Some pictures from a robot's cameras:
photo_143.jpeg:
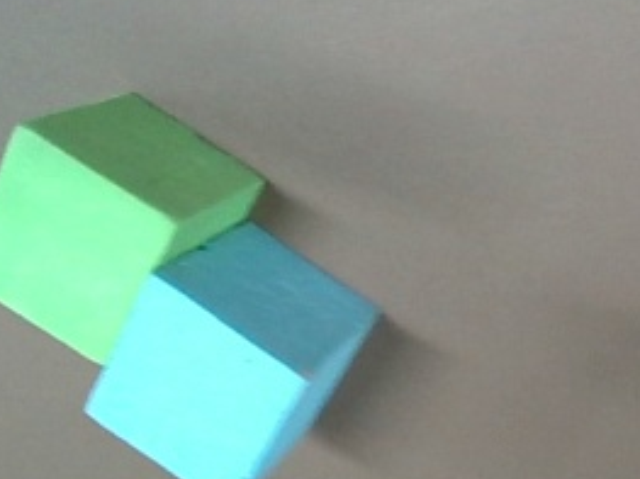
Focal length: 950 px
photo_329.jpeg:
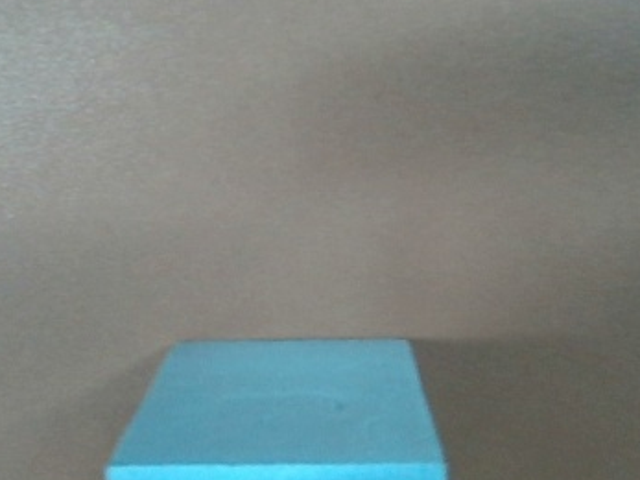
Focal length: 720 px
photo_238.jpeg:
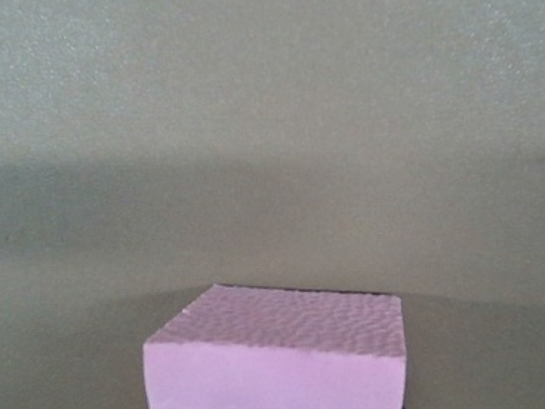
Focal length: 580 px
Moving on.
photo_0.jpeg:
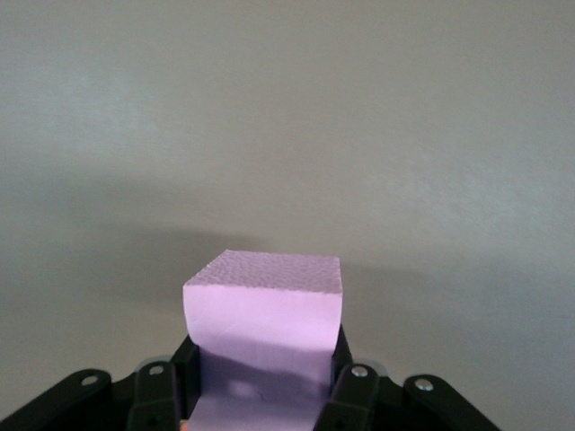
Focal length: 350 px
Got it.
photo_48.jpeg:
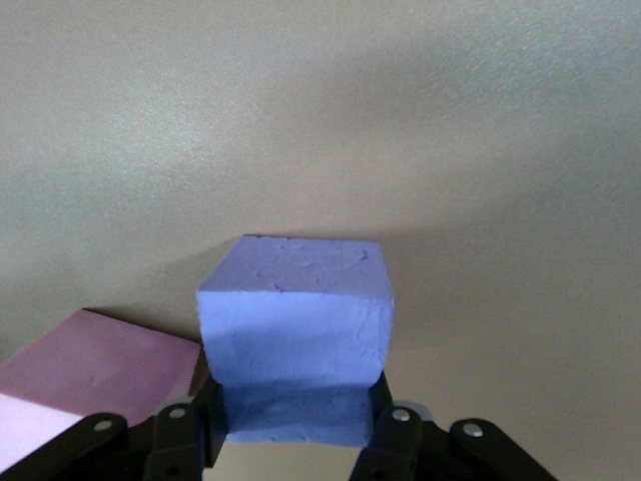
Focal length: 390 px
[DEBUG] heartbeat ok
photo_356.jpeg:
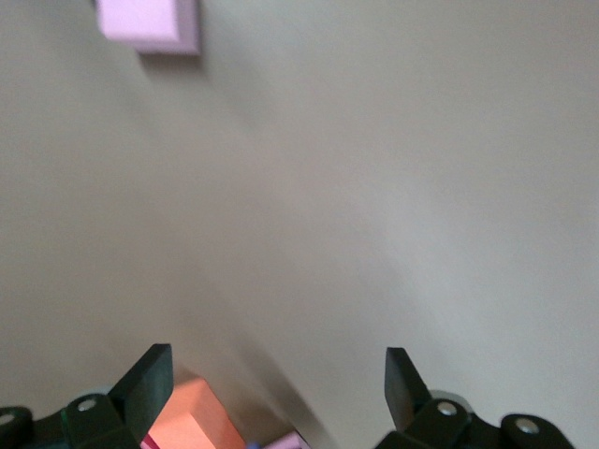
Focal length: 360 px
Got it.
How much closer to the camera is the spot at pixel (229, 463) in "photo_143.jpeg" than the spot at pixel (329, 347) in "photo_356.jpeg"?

13.7 cm

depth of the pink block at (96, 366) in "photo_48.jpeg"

about 16.0 cm

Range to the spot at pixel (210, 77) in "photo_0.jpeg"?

about 28.6 cm

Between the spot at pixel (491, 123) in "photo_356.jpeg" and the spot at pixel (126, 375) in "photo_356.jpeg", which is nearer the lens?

the spot at pixel (126, 375) in "photo_356.jpeg"

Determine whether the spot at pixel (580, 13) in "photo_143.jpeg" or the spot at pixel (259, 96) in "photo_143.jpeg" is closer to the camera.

the spot at pixel (580, 13) in "photo_143.jpeg"

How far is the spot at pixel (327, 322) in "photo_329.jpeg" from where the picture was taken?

about 17.9 cm

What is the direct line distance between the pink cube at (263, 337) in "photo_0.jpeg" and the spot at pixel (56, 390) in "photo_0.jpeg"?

about 6.5 cm

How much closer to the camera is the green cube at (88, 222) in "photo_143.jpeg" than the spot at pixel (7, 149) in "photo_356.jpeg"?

6.5 cm

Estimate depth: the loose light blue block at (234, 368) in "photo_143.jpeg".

about 29.9 cm

